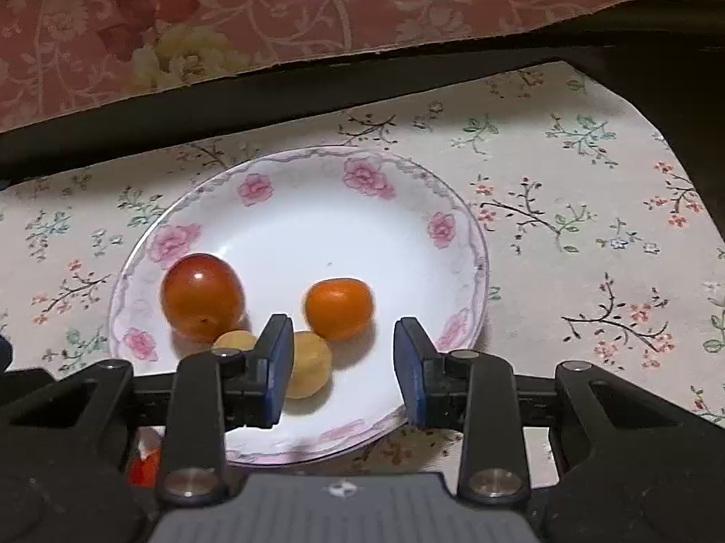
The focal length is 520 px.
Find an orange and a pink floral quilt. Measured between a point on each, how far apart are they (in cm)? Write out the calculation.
Orange: at (338, 304), depth ~ 22.1 cm
Pink floral quilt: at (26, 32), depth ~ 33.9 cm
Gap across the image ~ 30.4 cm
Depth gap = 33.9 - 22.1 = 11.8 cm
Straight-line distance = sqrt(gap across the image**2 + depth gap**2) = sqrt(30.4**2 + 11.8**2) = 32.6 cm
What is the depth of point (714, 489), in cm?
4.4
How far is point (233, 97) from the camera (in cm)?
35.9
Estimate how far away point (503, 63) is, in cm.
33.0
